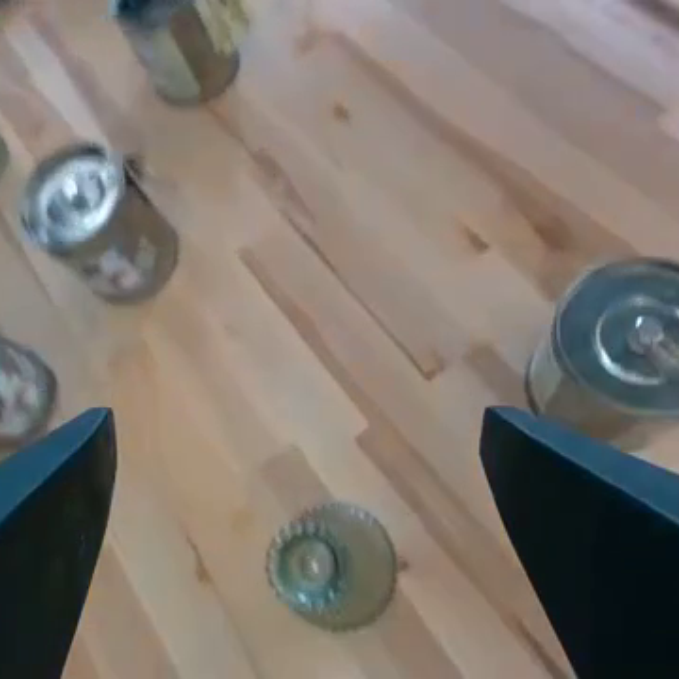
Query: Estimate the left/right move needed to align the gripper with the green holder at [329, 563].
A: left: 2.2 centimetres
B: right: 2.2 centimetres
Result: B
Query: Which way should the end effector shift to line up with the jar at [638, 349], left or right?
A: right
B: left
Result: A
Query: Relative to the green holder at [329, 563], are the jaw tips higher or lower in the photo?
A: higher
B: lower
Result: A
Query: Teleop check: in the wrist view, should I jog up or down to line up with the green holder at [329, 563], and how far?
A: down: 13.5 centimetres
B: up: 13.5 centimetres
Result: A
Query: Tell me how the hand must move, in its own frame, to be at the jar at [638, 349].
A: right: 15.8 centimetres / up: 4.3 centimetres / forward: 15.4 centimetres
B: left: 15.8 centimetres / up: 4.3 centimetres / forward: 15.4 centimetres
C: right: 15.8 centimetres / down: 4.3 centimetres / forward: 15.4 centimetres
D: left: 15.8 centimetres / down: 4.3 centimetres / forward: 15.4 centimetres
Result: C
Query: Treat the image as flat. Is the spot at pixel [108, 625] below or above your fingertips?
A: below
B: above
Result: A
